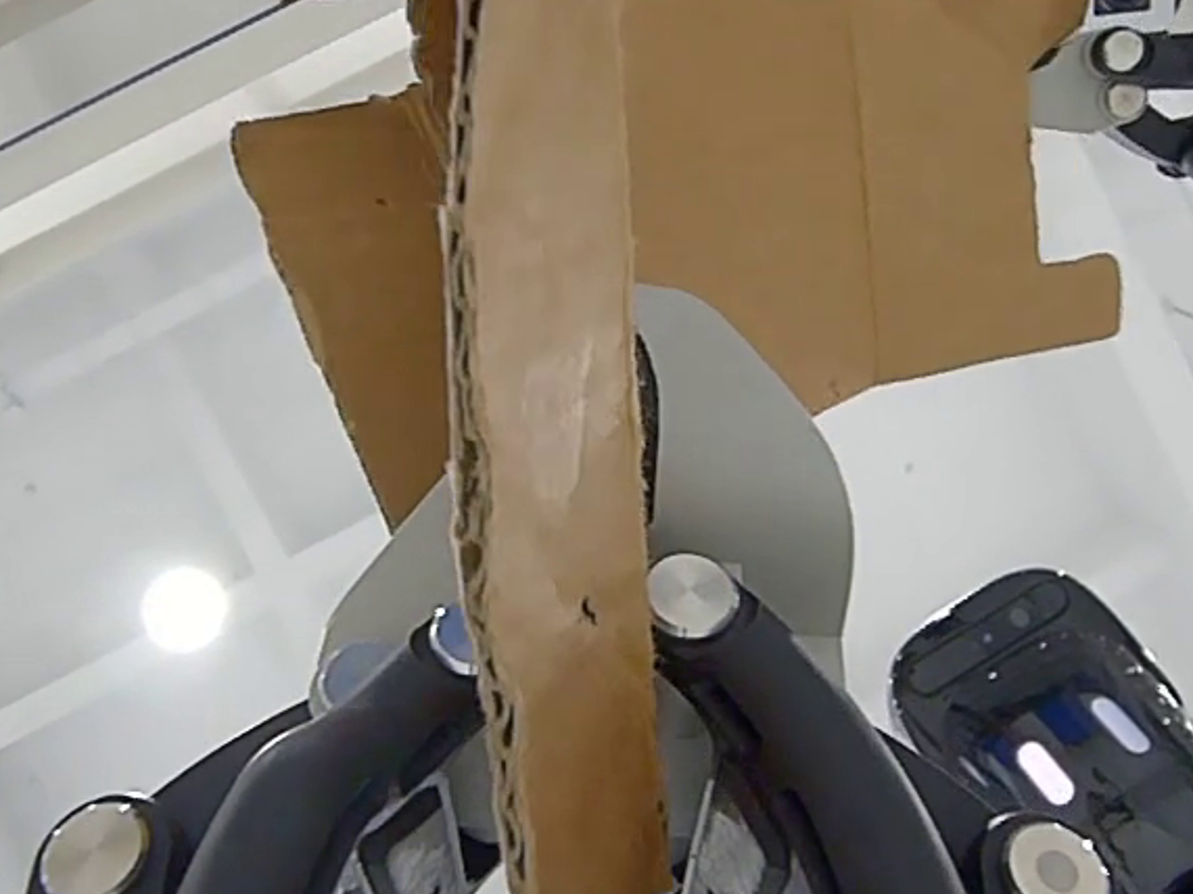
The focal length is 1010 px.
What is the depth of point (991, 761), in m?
0.569
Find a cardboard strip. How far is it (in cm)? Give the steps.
Position in the image: (558, 362)
Endpoints: (446, 356), (638, 349)
Size in pixels = sqrt((638 - 446)^2 + (356 - 349)^2) = 192 px
Physical size: about 1.6 cm
Distance = focal length * physical size / size in pixels = 1010 * 1.6 / 192 = 8.4 cm
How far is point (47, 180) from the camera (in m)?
3.360
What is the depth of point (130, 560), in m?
3.998
